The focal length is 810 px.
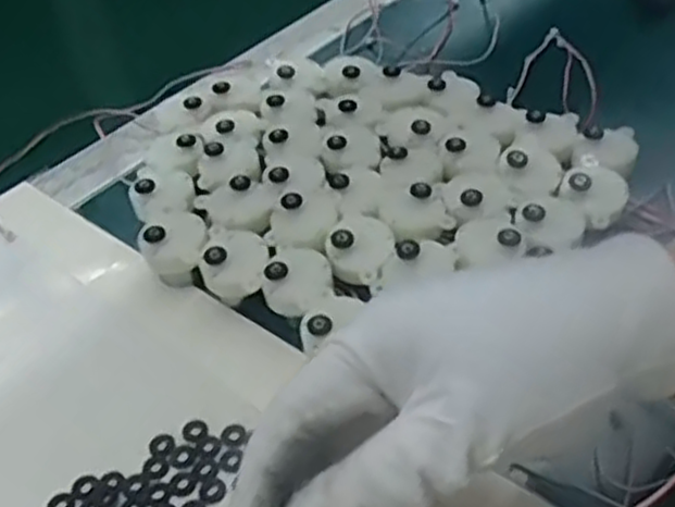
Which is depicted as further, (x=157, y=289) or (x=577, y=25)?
(x=577, y=25)

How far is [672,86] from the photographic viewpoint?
489mm

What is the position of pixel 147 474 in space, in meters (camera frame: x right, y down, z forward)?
(-0.076, 0.089, 0.328)

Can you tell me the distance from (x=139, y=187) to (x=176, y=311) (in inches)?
2.68

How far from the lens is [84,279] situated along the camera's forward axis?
41.2cm

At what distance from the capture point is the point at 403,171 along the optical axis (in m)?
0.413

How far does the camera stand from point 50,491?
0.325 meters

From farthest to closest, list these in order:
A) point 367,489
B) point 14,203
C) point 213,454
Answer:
point 14,203
point 213,454
point 367,489

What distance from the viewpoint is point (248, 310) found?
1.256 ft

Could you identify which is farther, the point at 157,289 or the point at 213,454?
the point at 157,289

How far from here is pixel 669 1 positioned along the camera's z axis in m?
0.549

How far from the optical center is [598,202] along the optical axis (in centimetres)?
38.7

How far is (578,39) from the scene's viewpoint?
530 mm

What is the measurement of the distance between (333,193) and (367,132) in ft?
0.176

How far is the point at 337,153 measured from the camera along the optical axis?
42.9cm

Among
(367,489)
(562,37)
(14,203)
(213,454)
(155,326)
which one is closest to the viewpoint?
(367,489)

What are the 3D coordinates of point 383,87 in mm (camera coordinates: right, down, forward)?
(26, -96, 469)

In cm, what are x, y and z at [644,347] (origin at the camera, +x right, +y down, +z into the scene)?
(8.8, 2.7, 23.3)

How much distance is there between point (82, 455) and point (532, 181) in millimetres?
241

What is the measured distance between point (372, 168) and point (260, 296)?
0.095 metres

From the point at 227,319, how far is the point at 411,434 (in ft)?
0.578

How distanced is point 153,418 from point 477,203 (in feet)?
0.583

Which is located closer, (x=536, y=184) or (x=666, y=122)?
(x=536, y=184)
